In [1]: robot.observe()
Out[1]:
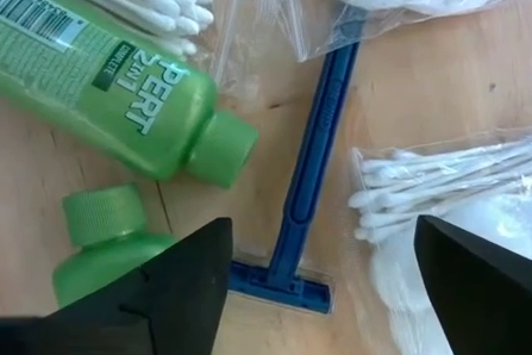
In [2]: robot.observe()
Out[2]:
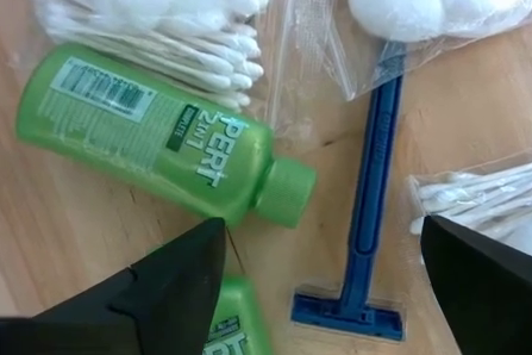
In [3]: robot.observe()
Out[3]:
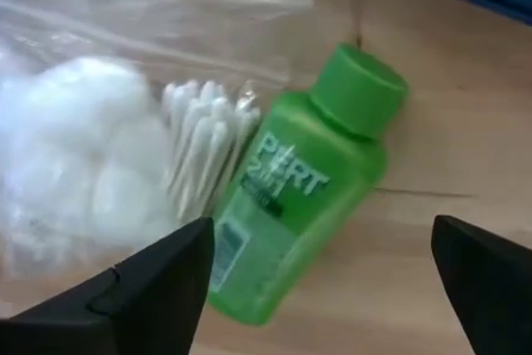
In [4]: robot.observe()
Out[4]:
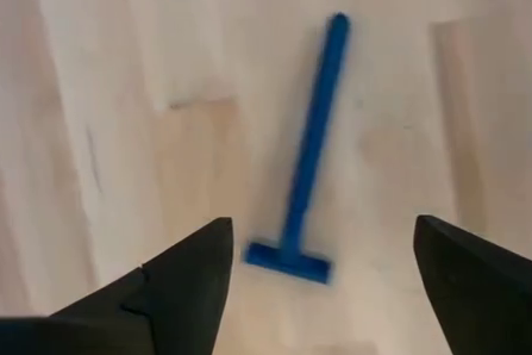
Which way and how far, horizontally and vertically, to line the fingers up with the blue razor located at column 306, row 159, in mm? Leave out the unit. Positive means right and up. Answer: (-6, +1)
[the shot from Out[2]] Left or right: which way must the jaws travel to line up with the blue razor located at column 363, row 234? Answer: right
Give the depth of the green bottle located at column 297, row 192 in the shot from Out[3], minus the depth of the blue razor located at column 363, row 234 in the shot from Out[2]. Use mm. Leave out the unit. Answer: -26
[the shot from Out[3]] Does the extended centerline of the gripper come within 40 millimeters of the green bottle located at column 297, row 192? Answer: yes
